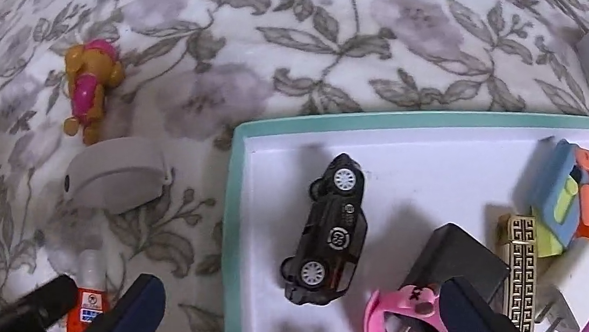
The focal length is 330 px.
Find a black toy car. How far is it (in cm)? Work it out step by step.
Pixel: (327, 231)
Edge pixels: (304, 304), (357, 163)
Apparent size = √((357 − 304)² + (304 − 163)²) = 151 px
Real size ≈ 6.8 cm
Depth = focal length × real size ÷ apparent size = 330 × 6.8 ÷ 151 = 14.9 cm
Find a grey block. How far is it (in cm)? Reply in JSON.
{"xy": [115, 180], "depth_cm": 15.4}
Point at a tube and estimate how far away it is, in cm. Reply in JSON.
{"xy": [89, 301], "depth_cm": 15.0}
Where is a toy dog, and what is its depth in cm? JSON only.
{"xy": [89, 85], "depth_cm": 18.1}
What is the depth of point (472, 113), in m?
0.16
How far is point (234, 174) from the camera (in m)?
0.16
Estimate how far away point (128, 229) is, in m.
0.18
